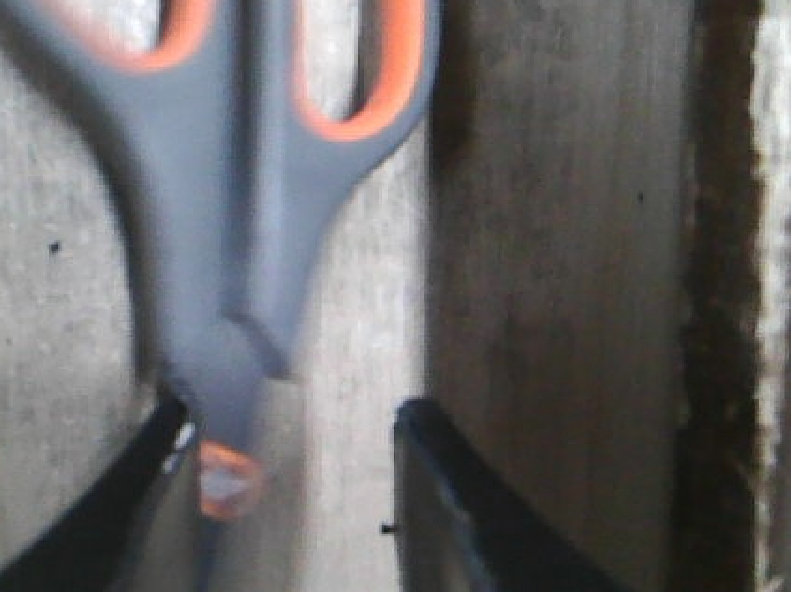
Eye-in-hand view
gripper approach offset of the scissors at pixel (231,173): 0.04 meters
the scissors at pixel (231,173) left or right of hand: Left
